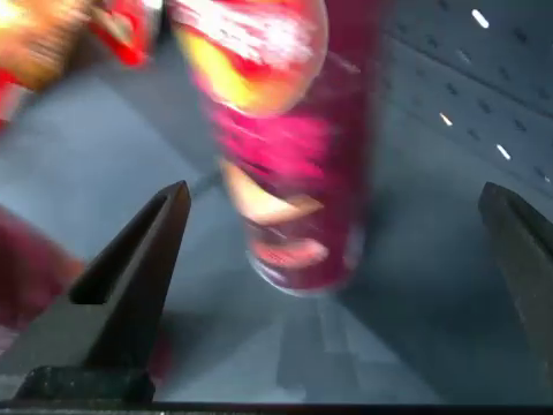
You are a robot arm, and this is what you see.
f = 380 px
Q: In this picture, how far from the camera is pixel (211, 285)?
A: Pixel (211, 285) sits about 8.8 inches away.
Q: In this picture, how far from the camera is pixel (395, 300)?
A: Pixel (395, 300) sits about 8.1 inches away.
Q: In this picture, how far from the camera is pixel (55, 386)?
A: Pixel (55, 386) sits about 2.5 inches away.
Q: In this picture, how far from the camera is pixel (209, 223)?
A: Pixel (209, 223) sits about 9.8 inches away.
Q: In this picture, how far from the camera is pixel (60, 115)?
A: Pixel (60, 115) sits about 12.9 inches away.
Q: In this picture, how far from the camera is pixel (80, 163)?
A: Pixel (80, 163) sits about 11.5 inches away.
